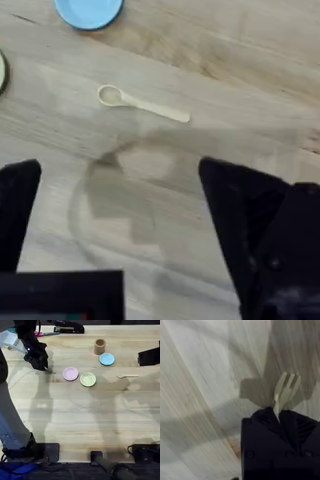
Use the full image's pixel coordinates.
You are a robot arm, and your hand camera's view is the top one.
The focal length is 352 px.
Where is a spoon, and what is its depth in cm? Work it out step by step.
Location: (141, 104)
Edge pixels: (97, 91), (188, 122)
Size in the image = √((188 − 97)² + (122 − 91)²) = 96 px
True size ≈ 11.0 cm
Distance from the camera = focal length × true size ÷ size in the image = 352 × 11.0 ÷ 96 = 40.3 cm
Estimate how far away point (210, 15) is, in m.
0.407
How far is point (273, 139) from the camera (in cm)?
40.3
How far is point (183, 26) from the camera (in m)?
0.408
